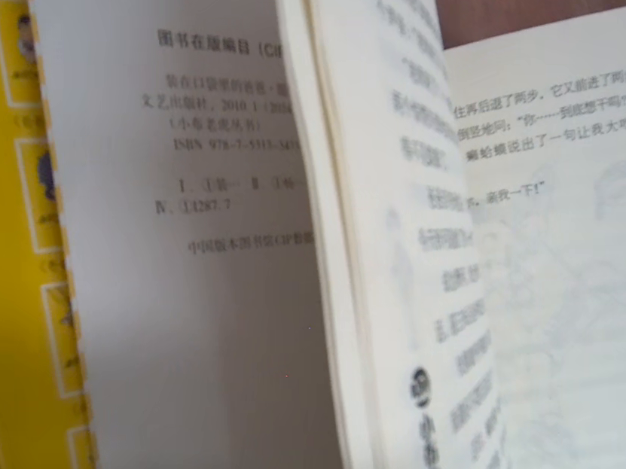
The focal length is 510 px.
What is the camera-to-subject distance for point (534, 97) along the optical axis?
18.2 centimetres

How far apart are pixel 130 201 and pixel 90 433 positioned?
0.05 metres

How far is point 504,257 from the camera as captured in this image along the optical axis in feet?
0.57

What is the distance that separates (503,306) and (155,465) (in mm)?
121

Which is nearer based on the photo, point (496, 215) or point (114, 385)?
point (114, 385)

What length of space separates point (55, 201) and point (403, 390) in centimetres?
7.9

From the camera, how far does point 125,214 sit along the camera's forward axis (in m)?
0.11

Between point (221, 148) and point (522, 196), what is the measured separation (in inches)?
4.08

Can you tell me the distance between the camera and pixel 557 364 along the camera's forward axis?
0.563 ft

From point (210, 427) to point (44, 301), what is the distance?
0.05 meters

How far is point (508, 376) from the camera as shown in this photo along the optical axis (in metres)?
0.17

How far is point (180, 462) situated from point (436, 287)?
0.07 meters

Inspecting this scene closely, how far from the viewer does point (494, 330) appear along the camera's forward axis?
0.561ft

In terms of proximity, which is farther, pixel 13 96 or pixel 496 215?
pixel 496 215

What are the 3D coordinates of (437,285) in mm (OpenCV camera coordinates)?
(24, 10, 102)

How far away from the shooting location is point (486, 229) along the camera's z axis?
0.577 ft

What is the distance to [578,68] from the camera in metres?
0.18

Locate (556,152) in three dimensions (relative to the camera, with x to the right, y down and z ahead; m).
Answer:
(0.080, -0.024, 0.180)

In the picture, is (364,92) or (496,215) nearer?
(364,92)

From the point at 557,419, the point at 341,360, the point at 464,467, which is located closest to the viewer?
the point at 341,360

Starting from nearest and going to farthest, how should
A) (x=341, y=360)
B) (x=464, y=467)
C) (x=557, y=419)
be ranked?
(x=341, y=360) < (x=464, y=467) < (x=557, y=419)

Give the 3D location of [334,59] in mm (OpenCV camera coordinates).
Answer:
(3, -25, 83)

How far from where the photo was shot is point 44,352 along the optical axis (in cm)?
9.7
